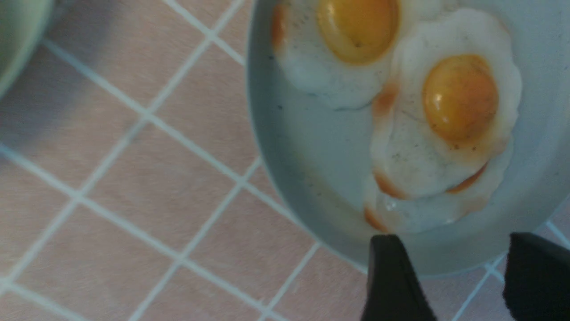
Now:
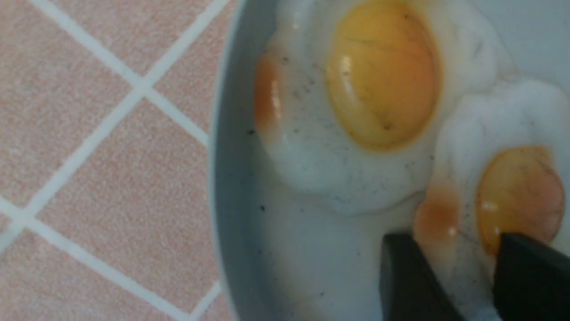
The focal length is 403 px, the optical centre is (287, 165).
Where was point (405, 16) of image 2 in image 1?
out of view
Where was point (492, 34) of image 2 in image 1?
out of view
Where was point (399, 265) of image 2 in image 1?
on the gripper
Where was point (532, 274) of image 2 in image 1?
on the gripper
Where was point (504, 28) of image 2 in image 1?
out of view
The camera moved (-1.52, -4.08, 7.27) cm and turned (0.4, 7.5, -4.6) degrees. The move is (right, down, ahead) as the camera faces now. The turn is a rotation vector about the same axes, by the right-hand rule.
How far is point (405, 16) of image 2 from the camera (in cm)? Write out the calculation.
Same point in image 1: out of view, so can't triangulate
Depth: about 10.6 cm
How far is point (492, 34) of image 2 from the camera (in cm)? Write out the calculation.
Same point in image 1: out of view, so can't triangulate
Depth: about 11.9 cm
